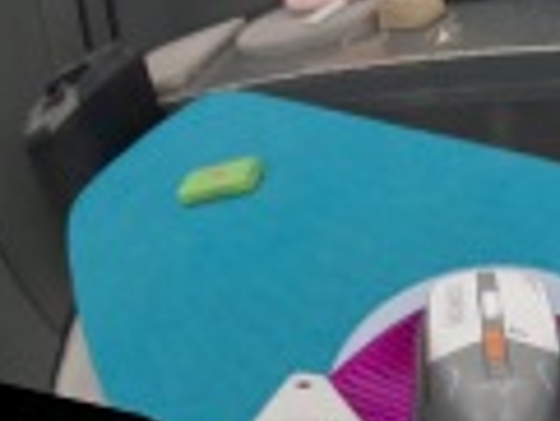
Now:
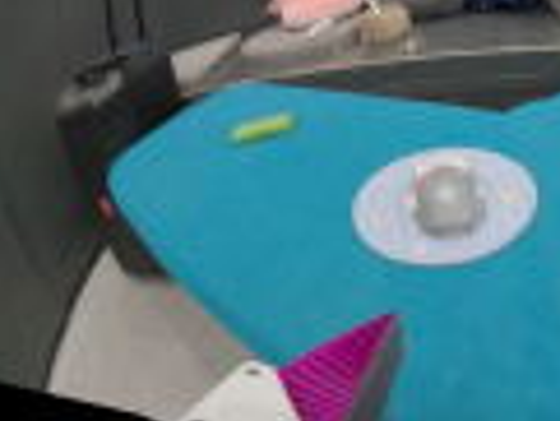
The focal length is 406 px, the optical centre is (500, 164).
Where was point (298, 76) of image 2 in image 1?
[293, 81]
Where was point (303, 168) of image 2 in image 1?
[259, 277]
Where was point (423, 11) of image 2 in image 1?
out of view
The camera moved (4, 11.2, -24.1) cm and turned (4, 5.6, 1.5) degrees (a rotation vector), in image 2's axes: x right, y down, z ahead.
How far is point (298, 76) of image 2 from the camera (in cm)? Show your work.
In image 1: (293, 81)
Lens distortion: too large to triangulate
Depth ~ 86.6 cm
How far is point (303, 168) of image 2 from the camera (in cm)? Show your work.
In image 1: (259, 277)
Lens distortion: too large to triangulate
Depth ~ 49.7 cm
